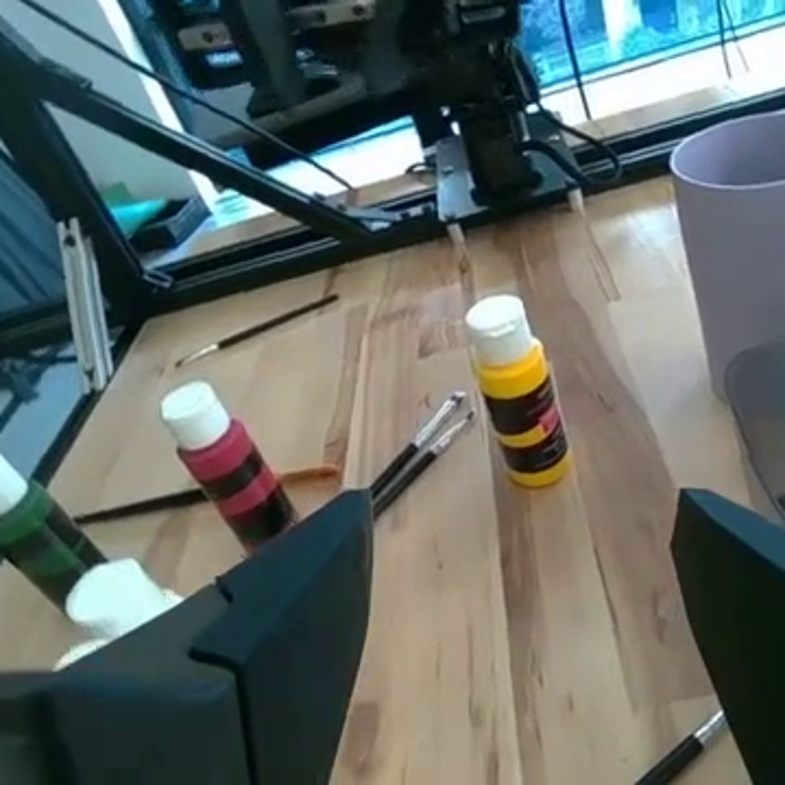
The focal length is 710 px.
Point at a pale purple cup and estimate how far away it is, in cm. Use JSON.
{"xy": [762, 214], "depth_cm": 28.1}
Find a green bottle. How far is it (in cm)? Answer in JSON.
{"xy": [25, 524], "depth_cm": 33.9}
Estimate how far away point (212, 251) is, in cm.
68.7
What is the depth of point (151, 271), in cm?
65.1
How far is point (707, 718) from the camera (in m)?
0.251
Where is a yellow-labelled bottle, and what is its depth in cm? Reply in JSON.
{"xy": [509, 356], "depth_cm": 31.3}
